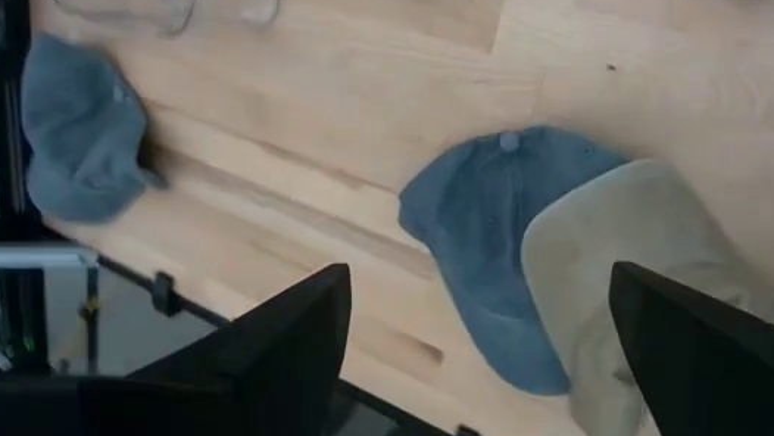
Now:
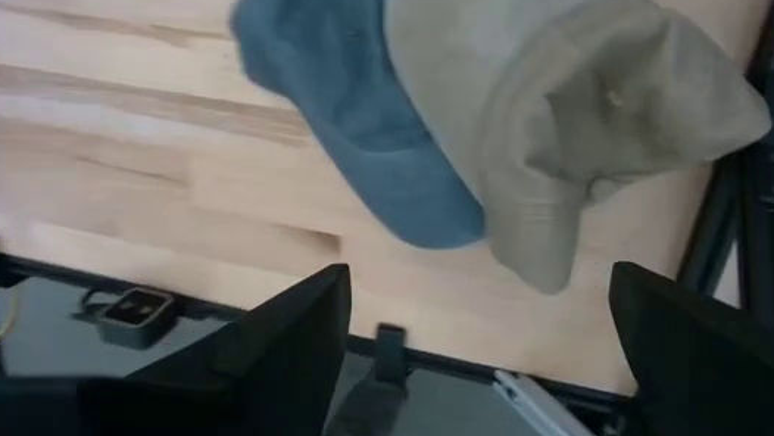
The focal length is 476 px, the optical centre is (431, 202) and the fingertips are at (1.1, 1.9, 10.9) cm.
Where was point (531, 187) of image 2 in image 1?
[612, 391]
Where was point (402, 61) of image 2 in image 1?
[531, 273]
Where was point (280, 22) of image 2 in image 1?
[439, 213]
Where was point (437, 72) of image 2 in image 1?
[557, 290]
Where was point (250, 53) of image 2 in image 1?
[408, 214]
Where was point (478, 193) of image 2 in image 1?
[569, 370]
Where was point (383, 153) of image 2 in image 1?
[498, 315]
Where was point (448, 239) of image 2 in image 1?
[536, 389]
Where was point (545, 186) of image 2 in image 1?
[624, 394]
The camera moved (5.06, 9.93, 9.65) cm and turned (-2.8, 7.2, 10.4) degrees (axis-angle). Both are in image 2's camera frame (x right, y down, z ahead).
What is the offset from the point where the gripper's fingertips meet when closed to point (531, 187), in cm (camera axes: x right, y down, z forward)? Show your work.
Match in image 1: (612, 391)
Lens distortion: small
With the camera's turn undone = (612, 391) rotated by (2.8, -7.2, -10.4) degrees = (571, 329)
Shift in y = 329 - 187 = 142 px
Pixels from centre = 329 - 202 = 127 px
Depth = (focal length × move down - pixels from centre × move ahead) / shift = (476 × 9.93 - 127 × 9.65) / 142 = (4726.68 - 1225.55) / 142 = 3501.13 / 142 = 24.7 cm
Right of the camera = (x - centre x) × depth / focal length = (531 - 431) × 24.7 / 476 = 5.2 cm
Down from the camera = (y - centre y) × depth / focal length = (187 - 202) × 24.7 / 476 = -0.8 cm
Offset = (right, down, depth) - fingertips = (5.2, -0.8, 24.7) - (1.1, 1.9, 10.9) = (4.1, -2.7, 13.8) cm
Would the fingertips close on that exact spot? no
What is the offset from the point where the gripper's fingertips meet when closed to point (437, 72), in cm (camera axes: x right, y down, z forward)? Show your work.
Match in image 1: (557, 290)
Lens distortion: small
With the camera's turn undone = (557, 290) rotated by (2.8, -7.2, -10.4) degrees = (506, 246)
Shift in y = 246 - 72 = 174 px
Pixels from centre = 246 - 202 = 44 px
Depth = (focal length × move down - pixels from centre × move ahead) / shift = (476 × 9.93 - 44 × 9.65) / 174 = (4726.68 - 424.6) / 174 = 4302.08 / 174 = 24.7 cm
Right of the camera = (x - centre x) × depth / focal length = (437 - 431) × 24.7 / 476 = 0.3 cm
Down from the camera = (y - centre y) × depth / focal length = (72 - 202) × 24.7 / 476 = -6.7 cm
Offset = (right, down, depth) - fingertips = (0.3, -6.7, 24.7) - (1.1, 1.9, 10.9) = (-0.8, -8.6, 13.8) cm
Would the fingertips close on that exact spot? no
